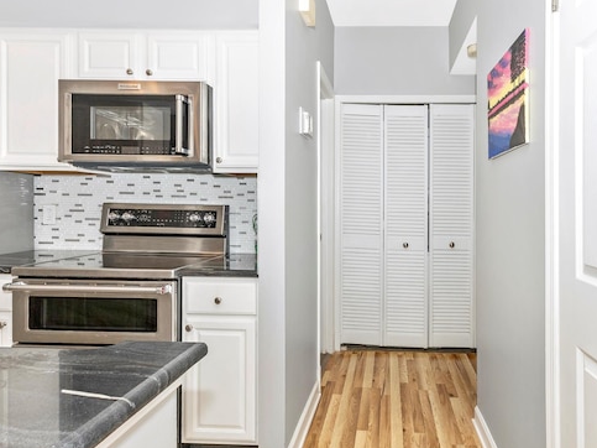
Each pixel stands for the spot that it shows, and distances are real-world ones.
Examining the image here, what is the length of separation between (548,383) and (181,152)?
1.92 m

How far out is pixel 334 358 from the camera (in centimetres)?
385

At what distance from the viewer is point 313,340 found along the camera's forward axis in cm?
300

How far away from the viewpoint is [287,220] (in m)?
2.20

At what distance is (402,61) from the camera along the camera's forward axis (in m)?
3.92

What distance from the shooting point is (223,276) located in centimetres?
225

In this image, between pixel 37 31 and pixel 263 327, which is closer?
pixel 263 327

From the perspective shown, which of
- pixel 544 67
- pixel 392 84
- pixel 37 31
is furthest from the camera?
pixel 392 84

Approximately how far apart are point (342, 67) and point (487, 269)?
7.49 ft

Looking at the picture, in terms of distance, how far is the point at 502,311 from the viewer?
2059 millimetres

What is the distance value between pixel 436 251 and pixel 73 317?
272 cm

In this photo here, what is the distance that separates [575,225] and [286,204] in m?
1.21

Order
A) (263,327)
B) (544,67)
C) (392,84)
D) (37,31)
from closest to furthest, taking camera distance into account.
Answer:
(544,67)
(263,327)
(37,31)
(392,84)

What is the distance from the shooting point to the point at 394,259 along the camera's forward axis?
13.0 ft

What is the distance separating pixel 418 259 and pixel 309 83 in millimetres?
1817

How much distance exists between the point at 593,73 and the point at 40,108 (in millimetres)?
2721

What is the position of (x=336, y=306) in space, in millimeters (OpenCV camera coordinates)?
(324, 687, 4005)

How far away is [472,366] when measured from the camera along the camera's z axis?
11.7 feet

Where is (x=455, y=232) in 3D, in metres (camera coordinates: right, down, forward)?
(1.30, 0.07, 3.89)

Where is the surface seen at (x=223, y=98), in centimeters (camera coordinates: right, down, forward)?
(-40, -67, 263)

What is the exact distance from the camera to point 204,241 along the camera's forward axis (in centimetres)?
291

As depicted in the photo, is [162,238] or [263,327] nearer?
[263,327]

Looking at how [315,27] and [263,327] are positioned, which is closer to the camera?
[263,327]
